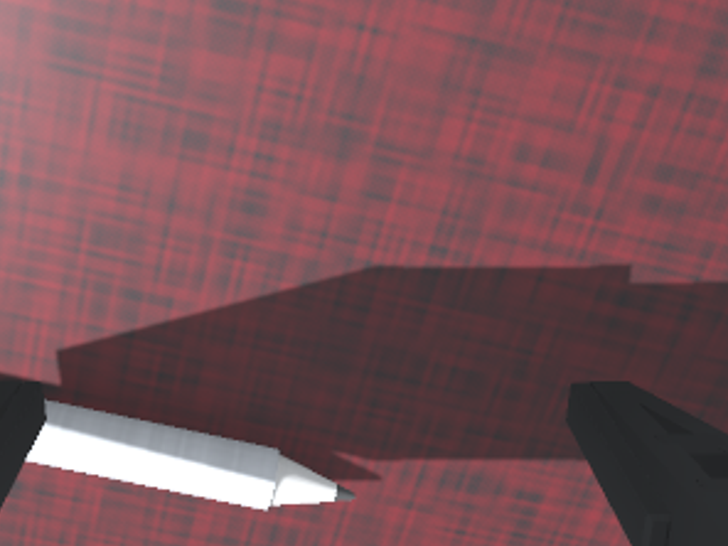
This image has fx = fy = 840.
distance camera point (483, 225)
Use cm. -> 10.3 cm
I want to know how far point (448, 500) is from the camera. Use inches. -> 4.7 in
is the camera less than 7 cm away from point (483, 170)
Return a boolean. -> false
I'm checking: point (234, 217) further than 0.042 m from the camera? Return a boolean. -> true
